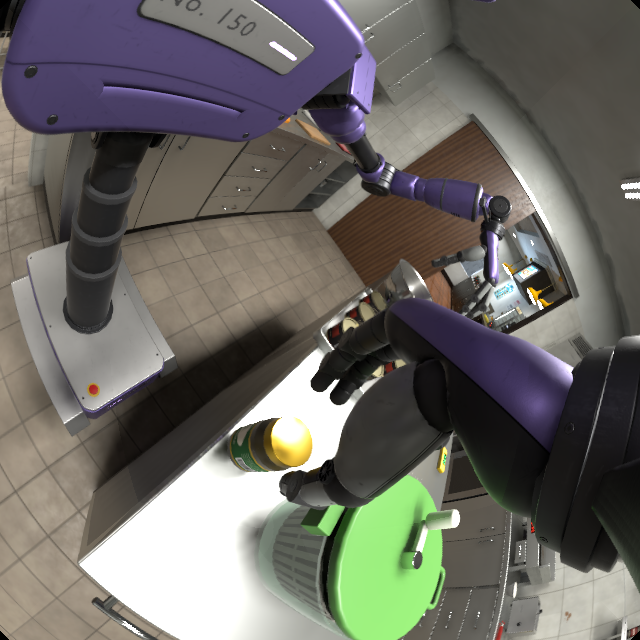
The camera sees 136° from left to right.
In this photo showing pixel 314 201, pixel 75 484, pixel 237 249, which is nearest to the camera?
pixel 75 484

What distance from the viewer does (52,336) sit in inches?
22.67

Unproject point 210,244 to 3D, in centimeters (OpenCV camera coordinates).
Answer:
(-74.4, -51.3, 167.5)

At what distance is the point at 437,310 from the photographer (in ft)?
0.501

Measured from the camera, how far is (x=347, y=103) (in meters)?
0.486

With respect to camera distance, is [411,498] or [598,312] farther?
[598,312]

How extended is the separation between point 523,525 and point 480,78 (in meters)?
4.274

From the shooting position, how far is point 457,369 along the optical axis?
0.105m

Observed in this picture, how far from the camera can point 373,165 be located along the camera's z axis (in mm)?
781

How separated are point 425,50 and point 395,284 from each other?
213.3 centimetres

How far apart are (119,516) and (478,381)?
1.397ft

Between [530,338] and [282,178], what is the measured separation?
3009mm

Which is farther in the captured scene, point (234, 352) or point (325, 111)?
point (234, 352)

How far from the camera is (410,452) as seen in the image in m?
0.116

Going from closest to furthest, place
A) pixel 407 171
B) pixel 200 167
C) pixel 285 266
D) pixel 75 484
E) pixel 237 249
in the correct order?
pixel 75 484 < pixel 200 167 < pixel 237 249 < pixel 285 266 < pixel 407 171

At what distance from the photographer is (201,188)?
4.256ft

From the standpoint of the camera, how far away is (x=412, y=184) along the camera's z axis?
0.834 meters

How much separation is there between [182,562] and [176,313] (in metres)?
1.277

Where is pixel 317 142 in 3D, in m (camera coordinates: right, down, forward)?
(-0.017, -1.199, 1.545)

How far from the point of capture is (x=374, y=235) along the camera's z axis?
2819 millimetres

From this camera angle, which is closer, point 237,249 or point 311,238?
point 237,249

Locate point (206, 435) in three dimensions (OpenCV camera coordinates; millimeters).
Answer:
(-200, 203, 415)

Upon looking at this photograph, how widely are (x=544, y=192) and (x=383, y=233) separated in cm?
186.1
